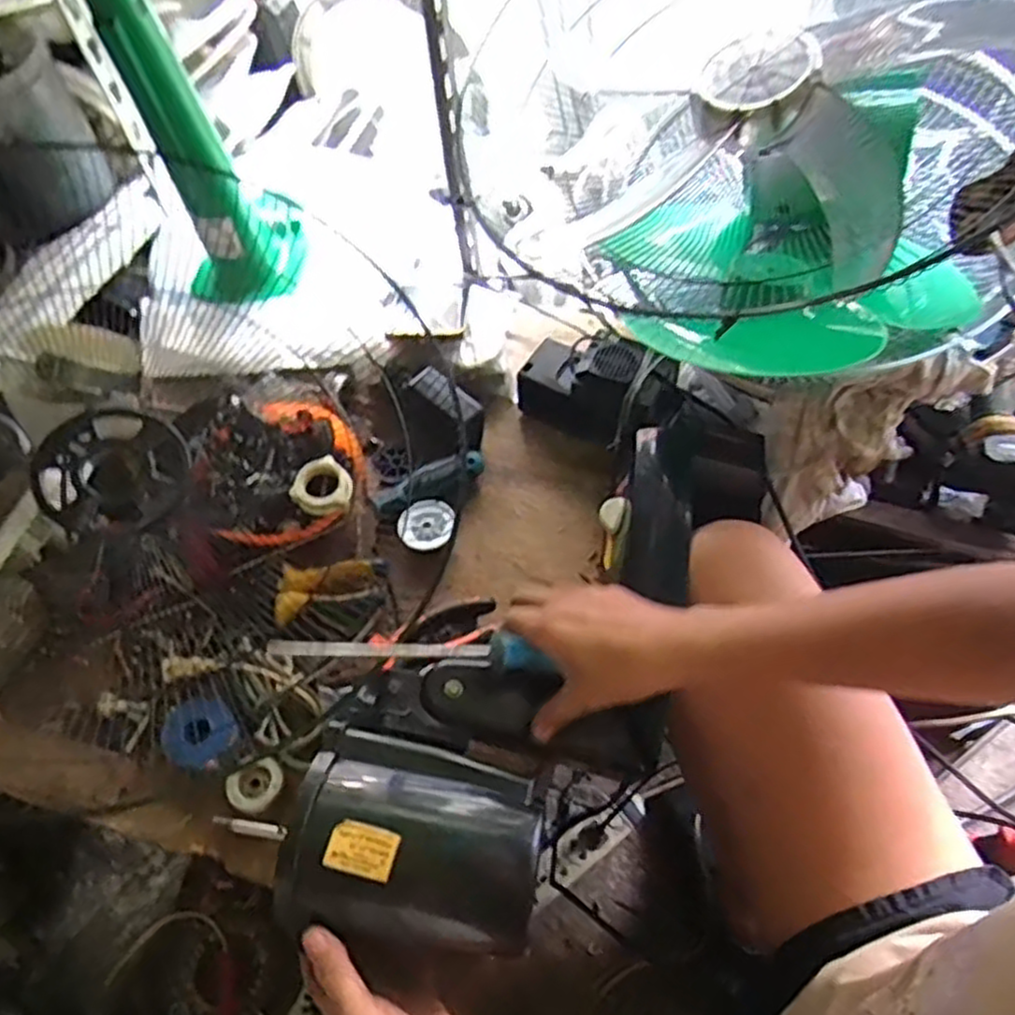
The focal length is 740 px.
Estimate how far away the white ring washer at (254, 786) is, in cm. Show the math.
Edges: (224, 784), (284, 784)
Physical size ≈ 4.6 cm
Apparent size = 284 − 224 = 60 px
Distance = focal length × physical size ÷ apparent size = 740 × 4.6 ÷ 60 = 56.7 cm
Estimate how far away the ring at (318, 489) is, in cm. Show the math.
Edges: (288, 491), (354, 490)
Physical size ≈ 5.8 cm
Apparent size = √((354 − 288)² + (491 − 490)²) = 66 px
Distance = focal length × physical size ÷ apparent size = 740 × 5.8 ÷ 66 = 65.0 cm
